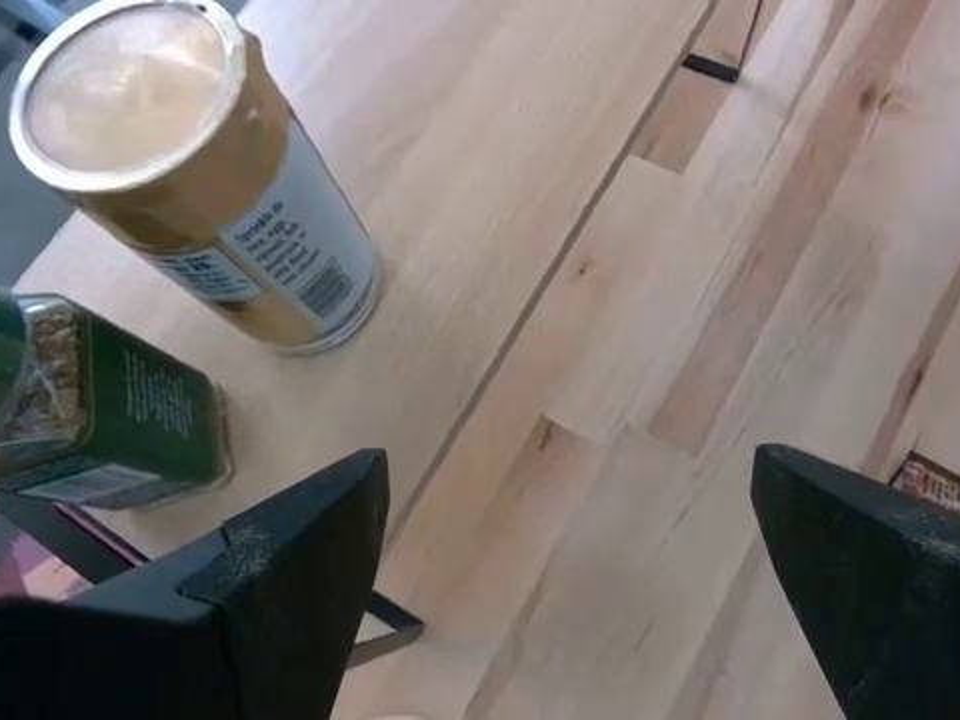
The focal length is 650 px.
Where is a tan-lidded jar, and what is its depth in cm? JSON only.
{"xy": [191, 169], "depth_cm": 14.2}
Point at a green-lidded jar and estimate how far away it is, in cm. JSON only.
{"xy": [11, 403], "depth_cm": 14.6}
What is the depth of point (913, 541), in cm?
6.9
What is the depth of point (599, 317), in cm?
39.0
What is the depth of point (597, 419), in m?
0.37
